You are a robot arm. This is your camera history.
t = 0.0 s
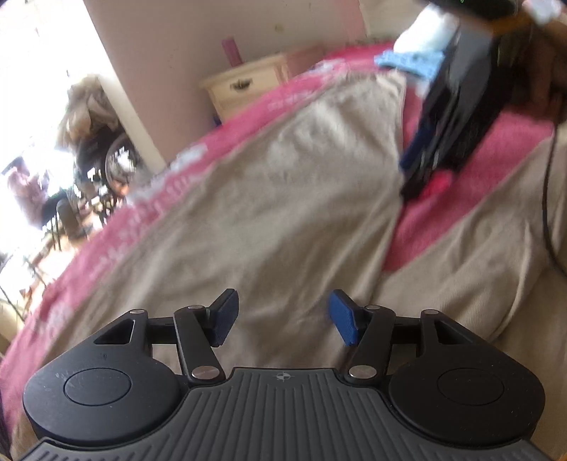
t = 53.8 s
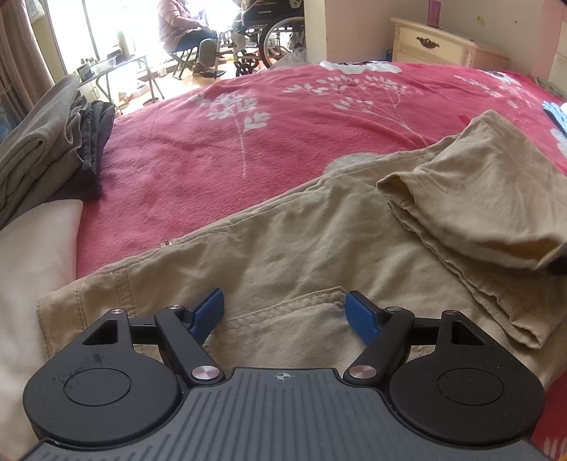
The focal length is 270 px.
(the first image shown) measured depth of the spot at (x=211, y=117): 142.0 cm
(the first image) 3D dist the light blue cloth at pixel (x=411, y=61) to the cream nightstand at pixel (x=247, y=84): 83.5 cm
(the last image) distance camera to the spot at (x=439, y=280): 15.1 cm
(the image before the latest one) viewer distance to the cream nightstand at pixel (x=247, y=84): 108.7 cm
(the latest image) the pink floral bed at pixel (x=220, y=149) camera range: 27.8 cm
